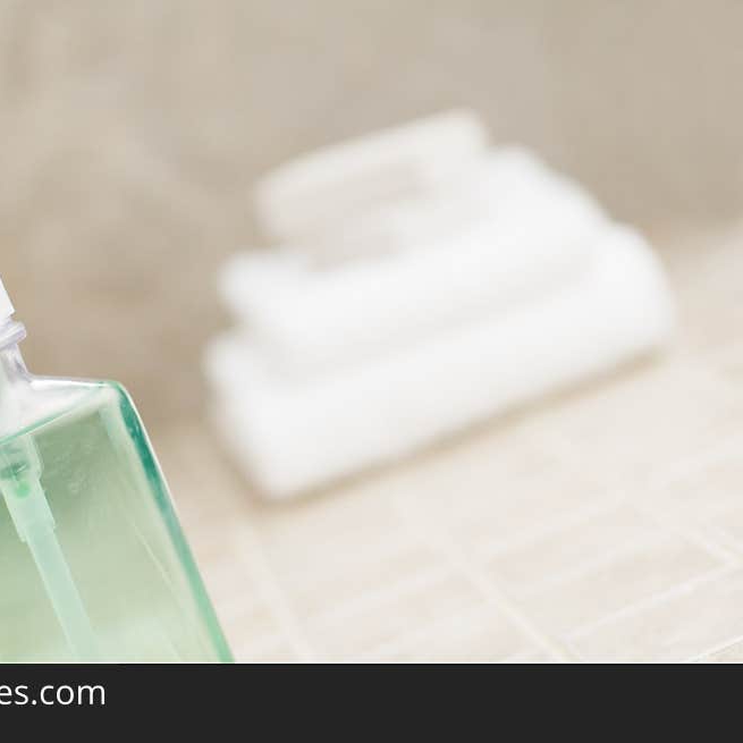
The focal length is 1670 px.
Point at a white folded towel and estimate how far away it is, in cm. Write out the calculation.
Pixel: (436, 373)
Edges: (228, 445), (667, 295)
Span in pixels = √((667 - 228)² + (445 - 295)²) = 464 px
Physical span ≈ 19.6 cm
Distance = focal length × physical span / span in pixels = 1670 × 19.6 / 464 = 70.5 cm
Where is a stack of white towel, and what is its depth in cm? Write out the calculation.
Pixel: (419, 302)
Edges: (208, 377), (626, 227)
Span in pixels = √((626 - 208)² + (377 - 227)²) = 444 px
Physical span ≈ 18.9 cm
Distance = focal length × physical span / span in pixels = 1670 × 18.9 / 444 = 71.1 cm
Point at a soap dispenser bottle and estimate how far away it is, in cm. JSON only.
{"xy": [8, 452], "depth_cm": 45.3}
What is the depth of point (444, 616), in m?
0.55
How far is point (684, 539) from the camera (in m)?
0.54
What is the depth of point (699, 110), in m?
0.88
